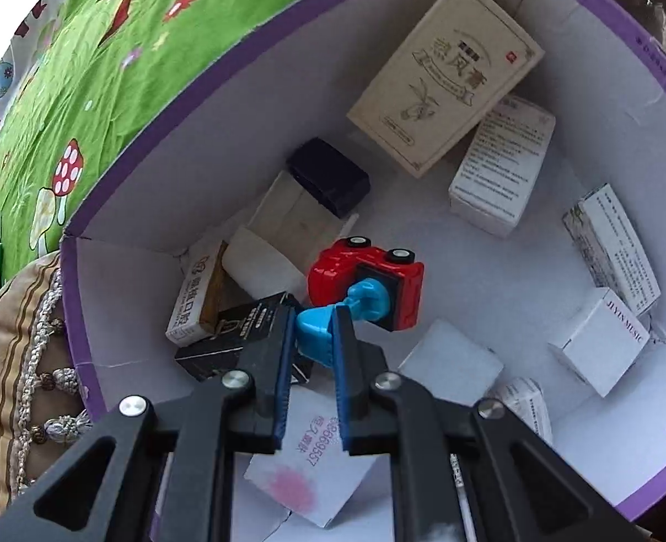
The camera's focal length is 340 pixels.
The estimated depth of the point at x=408, y=389 from the camera is eight centimetres.
The segment joining the point at x=159, y=350 and the point at x=44, y=174 has a length of twenty centimetres.
Comparing the point at x=159, y=350 and the point at x=551, y=353, the smaller distance from the camera belongs to the point at x=551, y=353.
The straight-line distance between the point at x=554, y=383 and the point at x=403, y=93 is eighteen centimetres.
The vector from the point at x=156, y=350 to the point at x=408, y=389 has a length of nineteen centimetres.
The distance between the lens and the point at x=403, y=93 is fourteen centimetres.
The distance from the camera to the point at x=156, y=350 minus the distance to the point at x=554, y=383 comes out to four centimetres.
